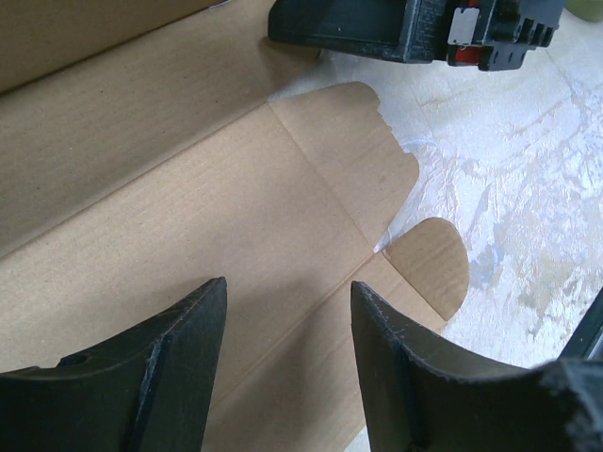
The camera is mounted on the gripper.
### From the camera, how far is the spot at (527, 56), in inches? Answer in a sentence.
The spot at (527, 56) has a depth from the camera of 10.1 inches.

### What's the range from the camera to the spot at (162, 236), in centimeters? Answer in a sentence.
The camera is separated from the spot at (162, 236) by 14.7 centimeters.

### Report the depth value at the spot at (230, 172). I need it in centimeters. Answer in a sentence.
The camera is separated from the spot at (230, 172) by 16.1 centimeters.

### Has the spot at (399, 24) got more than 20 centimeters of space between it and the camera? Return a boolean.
False

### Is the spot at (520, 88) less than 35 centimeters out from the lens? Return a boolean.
True

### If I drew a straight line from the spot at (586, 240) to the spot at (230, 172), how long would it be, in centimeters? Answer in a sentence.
The Euclidean distance from the spot at (586, 240) to the spot at (230, 172) measures 25.0 centimeters.

